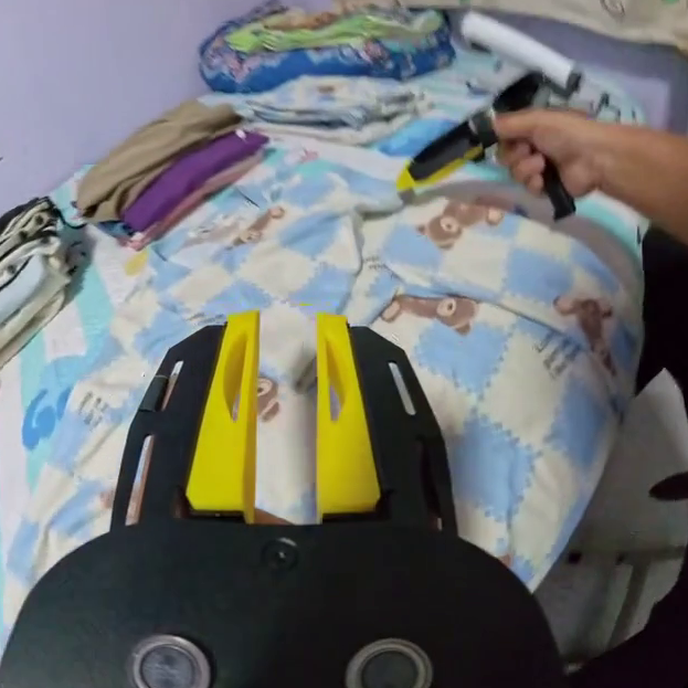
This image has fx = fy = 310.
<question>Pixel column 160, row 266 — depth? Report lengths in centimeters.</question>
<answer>Roughly 43.3 centimeters</answer>
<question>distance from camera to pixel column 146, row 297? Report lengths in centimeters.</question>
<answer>Roughly 39.8 centimeters</answer>
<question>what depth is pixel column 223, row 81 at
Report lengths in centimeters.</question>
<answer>Roughly 105.0 centimeters</answer>
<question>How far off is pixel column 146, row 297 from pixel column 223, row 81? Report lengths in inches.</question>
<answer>Roughly 53.5 inches</answer>
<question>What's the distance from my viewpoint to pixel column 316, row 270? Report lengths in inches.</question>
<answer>Roughly 14.8 inches</answer>
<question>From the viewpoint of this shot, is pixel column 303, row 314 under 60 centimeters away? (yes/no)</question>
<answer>Yes</answer>
